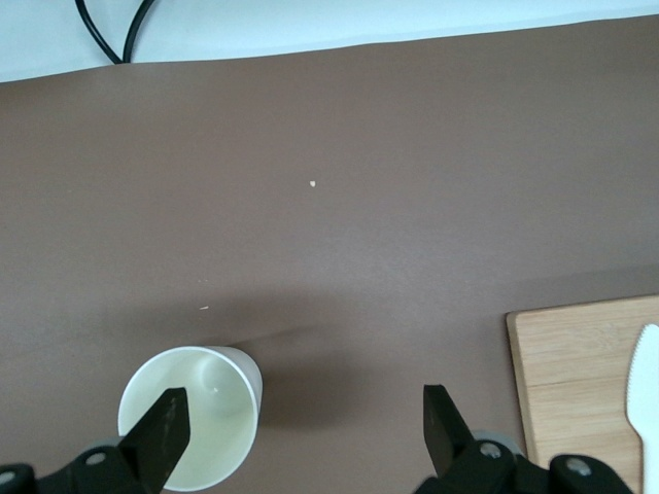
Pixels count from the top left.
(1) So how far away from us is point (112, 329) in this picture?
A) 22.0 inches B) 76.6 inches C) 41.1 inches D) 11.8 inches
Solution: D
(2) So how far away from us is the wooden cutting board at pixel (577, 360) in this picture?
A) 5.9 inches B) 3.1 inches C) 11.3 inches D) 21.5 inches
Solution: C
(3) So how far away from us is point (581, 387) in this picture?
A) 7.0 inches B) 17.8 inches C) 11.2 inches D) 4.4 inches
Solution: C
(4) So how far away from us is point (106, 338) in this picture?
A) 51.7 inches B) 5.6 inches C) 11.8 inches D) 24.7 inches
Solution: C
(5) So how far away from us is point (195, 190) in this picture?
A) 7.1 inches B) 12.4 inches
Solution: B
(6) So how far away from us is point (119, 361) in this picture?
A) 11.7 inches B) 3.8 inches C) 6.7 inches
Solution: A
